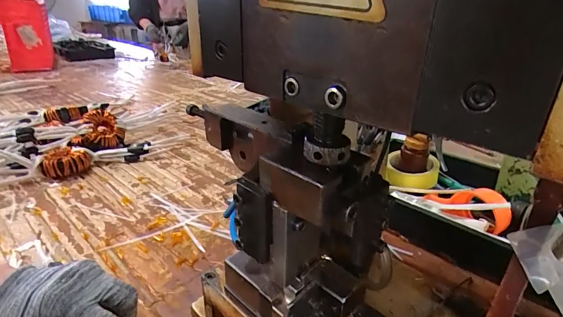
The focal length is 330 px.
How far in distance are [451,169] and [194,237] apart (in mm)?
488

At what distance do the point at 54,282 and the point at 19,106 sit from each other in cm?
97.3

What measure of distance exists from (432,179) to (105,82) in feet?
4.172

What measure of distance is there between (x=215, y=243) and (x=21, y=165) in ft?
1.405

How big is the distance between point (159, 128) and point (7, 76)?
0.911 metres

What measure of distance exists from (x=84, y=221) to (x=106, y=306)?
0.326 meters

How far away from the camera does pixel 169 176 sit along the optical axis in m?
0.694

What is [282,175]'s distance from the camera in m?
0.216

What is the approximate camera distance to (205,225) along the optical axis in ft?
1.809

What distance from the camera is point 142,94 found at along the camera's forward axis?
1210mm

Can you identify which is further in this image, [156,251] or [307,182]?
[156,251]

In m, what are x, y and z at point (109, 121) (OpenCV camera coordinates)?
(-0.397, -0.085, 0.772)

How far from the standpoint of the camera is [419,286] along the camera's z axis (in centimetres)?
42.3

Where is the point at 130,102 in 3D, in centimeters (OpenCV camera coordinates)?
(-48.5, -17.9, 107.3)

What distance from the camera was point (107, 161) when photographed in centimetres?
72.8

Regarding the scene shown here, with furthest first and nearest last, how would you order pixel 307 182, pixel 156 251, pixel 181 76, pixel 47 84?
pixel 181 76, pixel 47 84, pixel 156 251, pixel 307 182

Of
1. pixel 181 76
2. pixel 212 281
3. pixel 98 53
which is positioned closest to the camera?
pixel 212 281

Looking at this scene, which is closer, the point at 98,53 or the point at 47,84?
the point at 47,84

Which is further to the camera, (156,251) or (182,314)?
(156,251)

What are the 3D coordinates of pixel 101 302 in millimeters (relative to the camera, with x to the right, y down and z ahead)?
(-151, 121, 280)

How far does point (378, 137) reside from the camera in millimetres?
525

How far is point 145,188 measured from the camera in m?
0.649

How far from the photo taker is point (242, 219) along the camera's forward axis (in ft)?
0.810
